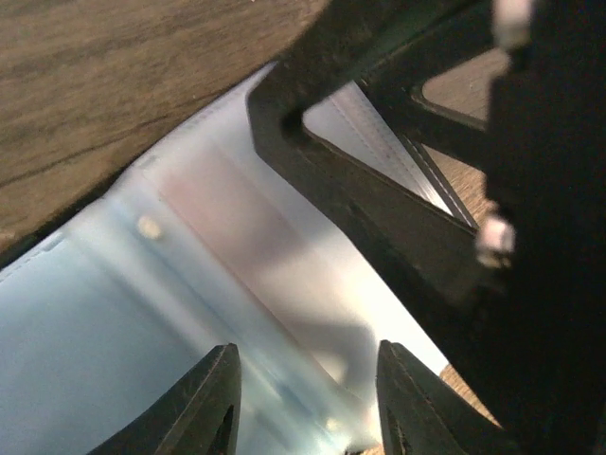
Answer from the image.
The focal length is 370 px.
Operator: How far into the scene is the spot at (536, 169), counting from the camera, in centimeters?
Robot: 3.7 centimeters
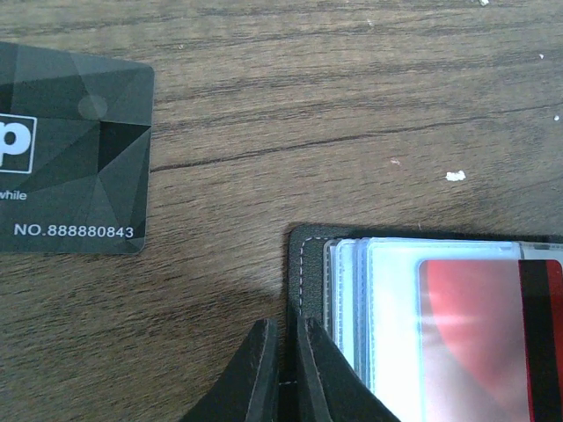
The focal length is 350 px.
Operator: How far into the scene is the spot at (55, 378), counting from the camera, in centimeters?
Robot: 8.3 centimeters
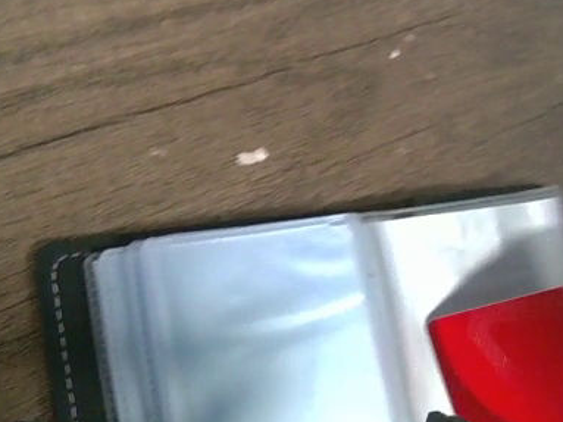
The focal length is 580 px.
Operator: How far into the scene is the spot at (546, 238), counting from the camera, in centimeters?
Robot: 18.1 centimeters
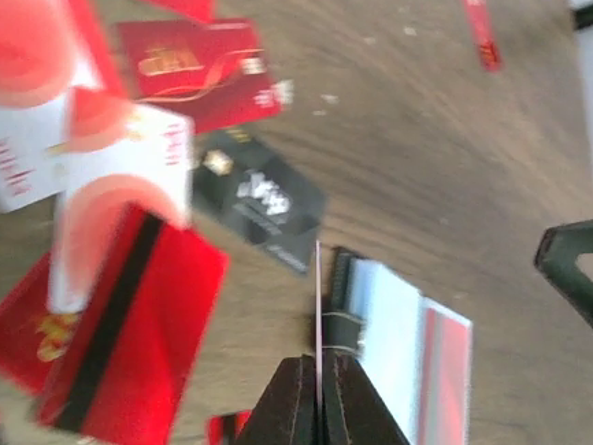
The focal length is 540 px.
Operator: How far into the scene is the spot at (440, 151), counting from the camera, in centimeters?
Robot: 41.8 centimeters
